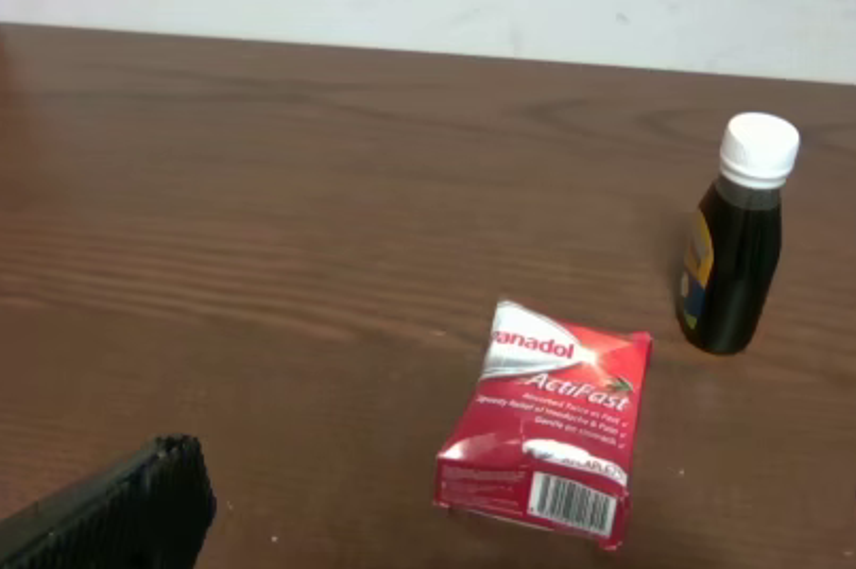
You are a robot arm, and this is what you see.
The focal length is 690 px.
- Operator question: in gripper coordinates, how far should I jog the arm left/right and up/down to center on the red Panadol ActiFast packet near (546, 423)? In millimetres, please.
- 11 mm right, 102 mm down.
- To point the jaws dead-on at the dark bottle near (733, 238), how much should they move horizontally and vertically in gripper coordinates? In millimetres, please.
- 90 mm right, 61 mm down.
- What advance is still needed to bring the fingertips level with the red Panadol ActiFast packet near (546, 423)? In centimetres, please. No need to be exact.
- ~12 cm.
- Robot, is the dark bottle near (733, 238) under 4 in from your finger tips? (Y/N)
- N.
